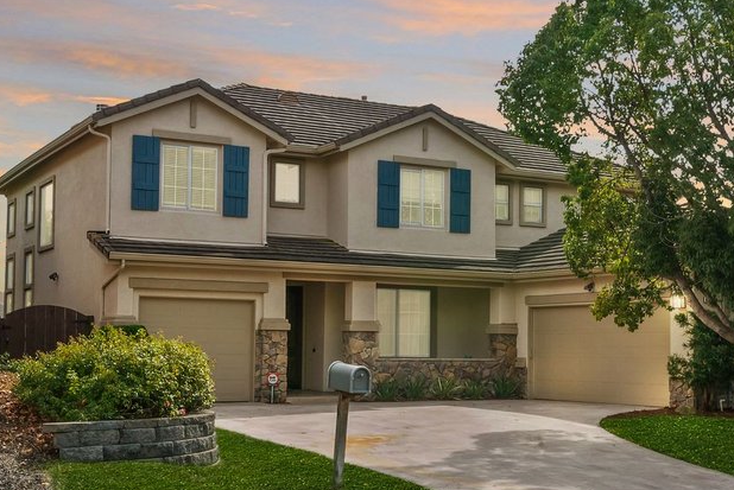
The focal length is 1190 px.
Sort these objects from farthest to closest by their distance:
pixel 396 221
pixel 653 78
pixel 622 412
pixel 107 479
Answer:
1. pixel 396 221
2. pixel 622 412
3. pixel 653 78
4. pixel 107 479

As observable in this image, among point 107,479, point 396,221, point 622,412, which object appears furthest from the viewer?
point 396,221

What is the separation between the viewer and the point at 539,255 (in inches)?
1157

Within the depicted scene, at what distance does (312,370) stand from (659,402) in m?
8.60

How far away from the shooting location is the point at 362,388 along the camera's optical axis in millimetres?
12396

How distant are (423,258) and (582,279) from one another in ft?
20.2

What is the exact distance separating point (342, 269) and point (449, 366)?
3.75 m

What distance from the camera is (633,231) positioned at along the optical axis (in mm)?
20098

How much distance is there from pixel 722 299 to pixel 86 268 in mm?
14091

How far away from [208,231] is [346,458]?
10.7 metres

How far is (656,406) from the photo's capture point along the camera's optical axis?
2504 cm

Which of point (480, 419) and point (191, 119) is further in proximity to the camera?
point (191, 119)

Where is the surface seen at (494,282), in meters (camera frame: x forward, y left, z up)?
(29.34, -3.18, -0.95)

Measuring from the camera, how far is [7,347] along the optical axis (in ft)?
80.2

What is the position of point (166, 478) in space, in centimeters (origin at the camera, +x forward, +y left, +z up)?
(1338, 223, -262)

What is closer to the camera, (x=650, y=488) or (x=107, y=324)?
(x=650, y=488)

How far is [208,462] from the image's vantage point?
49.0 feet

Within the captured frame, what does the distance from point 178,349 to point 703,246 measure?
8.55 meters

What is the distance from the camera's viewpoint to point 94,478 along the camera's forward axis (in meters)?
13.2

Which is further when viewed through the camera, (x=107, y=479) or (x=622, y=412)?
(x=622, y=412)

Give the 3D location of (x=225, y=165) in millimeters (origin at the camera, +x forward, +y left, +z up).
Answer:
(26369, 3098, 1741)

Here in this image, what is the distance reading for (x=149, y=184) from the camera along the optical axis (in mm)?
25612

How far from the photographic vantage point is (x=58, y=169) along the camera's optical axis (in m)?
29.3
